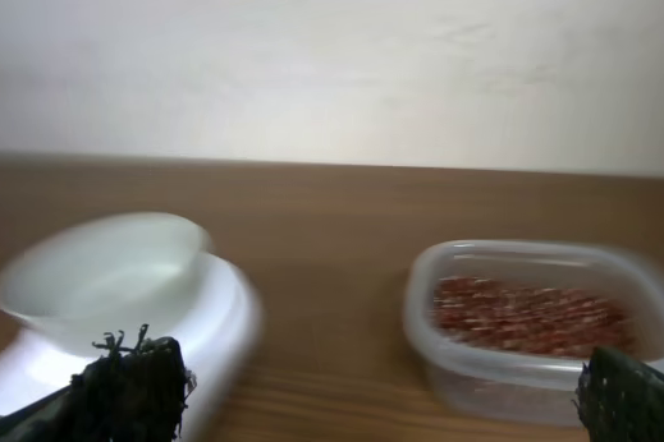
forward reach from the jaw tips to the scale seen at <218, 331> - 16 cm
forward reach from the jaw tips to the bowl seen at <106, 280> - 20 cm
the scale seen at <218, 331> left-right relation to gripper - left
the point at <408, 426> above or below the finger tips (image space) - below
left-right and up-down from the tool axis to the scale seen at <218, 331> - left by 12 cm, then down by 13 cm
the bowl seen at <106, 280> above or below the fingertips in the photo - above
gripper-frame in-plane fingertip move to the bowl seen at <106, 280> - left by 23 cm, then down by 11 cm
